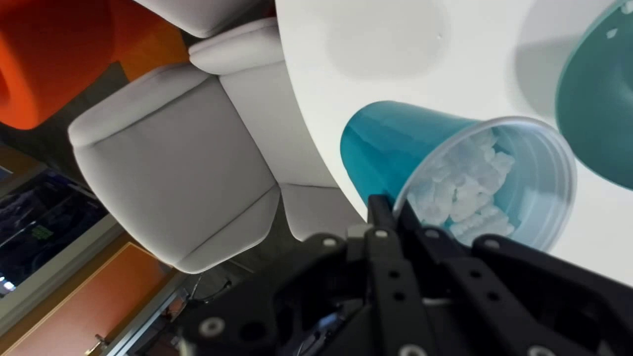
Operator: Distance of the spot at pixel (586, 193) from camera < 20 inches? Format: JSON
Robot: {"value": true}
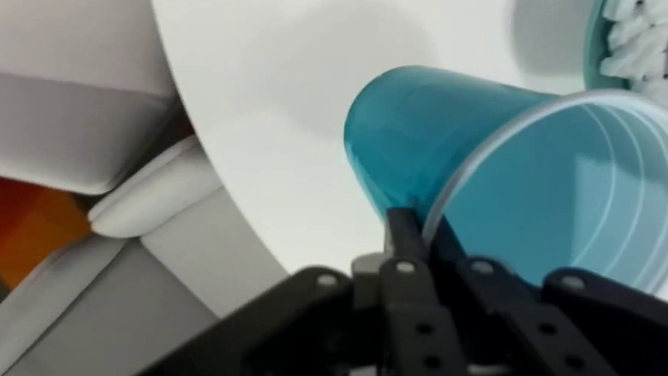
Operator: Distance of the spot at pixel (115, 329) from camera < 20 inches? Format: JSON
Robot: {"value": false}
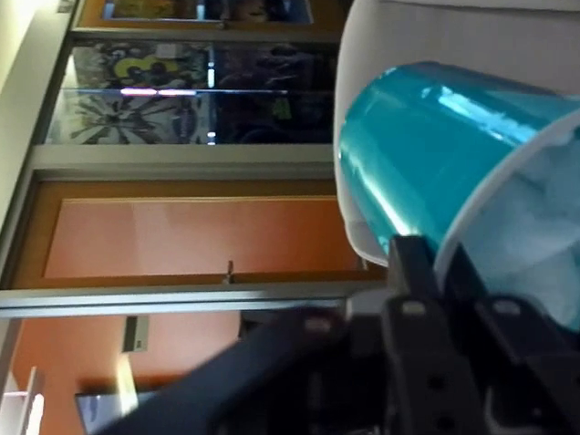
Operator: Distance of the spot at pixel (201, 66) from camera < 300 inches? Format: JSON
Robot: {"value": true}
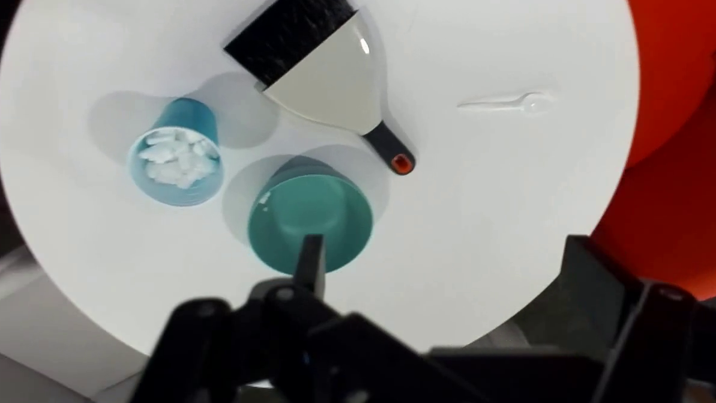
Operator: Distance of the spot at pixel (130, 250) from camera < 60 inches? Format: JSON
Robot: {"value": true}
